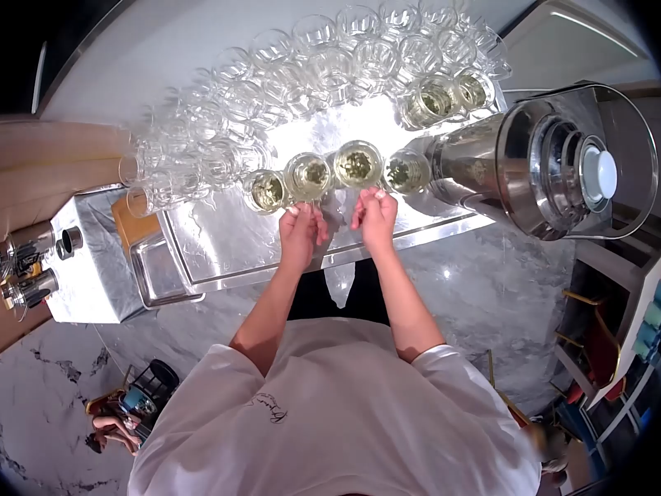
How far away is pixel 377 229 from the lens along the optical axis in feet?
1.30

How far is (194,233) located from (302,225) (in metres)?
0.33

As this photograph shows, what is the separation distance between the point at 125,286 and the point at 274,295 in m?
0.93

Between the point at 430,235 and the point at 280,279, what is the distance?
1.041 feet

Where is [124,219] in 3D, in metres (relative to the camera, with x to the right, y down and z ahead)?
(-0.983, -0.123, 0.918)

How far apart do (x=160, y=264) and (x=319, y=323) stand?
0.73m

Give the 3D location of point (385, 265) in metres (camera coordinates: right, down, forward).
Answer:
(0.092, 0.030, 0.413)

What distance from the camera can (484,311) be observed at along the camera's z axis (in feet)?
4.58

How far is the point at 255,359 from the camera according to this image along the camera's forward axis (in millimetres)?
387

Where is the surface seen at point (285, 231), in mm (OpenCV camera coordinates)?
(-74, -28, 416)

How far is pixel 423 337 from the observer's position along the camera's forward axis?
1.253ft

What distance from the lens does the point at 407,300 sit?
397 millimetres

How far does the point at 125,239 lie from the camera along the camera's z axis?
2.640ft

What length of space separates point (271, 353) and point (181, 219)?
1.295 feet

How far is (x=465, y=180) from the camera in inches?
16.97

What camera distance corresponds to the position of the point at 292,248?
41.0 centimetres

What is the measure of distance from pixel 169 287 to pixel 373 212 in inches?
34.02

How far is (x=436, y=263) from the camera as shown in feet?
4.40
